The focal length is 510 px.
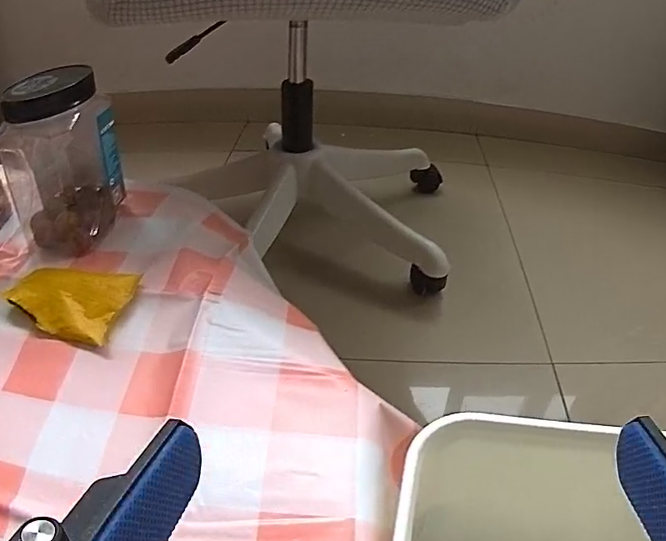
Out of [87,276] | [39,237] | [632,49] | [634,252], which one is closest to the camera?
[87,276]

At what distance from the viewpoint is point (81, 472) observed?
0.940 feet

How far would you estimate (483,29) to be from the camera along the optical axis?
1.108 meters

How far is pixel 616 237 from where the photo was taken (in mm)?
938

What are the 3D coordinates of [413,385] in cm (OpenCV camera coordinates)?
(10.6, 15.3, 66.7)

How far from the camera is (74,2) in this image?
42.33 inches

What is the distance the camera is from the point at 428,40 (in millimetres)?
1140

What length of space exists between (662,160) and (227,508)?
57.07 inches

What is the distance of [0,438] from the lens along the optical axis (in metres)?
0.299

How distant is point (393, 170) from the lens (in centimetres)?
95.8

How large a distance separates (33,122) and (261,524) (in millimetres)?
357

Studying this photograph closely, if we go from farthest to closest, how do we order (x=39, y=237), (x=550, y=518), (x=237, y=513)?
(x=39, y=237) → (x=550, y=518) → (x=237, y=513)

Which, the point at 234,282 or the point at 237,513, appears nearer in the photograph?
the point at 237,513

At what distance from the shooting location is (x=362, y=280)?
2.702ft

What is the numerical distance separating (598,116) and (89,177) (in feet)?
4.097

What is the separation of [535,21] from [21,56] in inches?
53.74

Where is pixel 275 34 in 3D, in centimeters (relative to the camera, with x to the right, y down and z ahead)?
(-15.5, -56.9, 115.5)

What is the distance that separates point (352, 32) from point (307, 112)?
0.502m

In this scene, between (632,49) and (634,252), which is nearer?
(634,252)

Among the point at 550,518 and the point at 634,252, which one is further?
the point at 634,252

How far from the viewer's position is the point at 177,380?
34.3 cm

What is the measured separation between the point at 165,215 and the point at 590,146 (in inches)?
45.88

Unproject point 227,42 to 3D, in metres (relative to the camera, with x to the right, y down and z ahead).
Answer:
(-0.277, -0.558, 1.170)
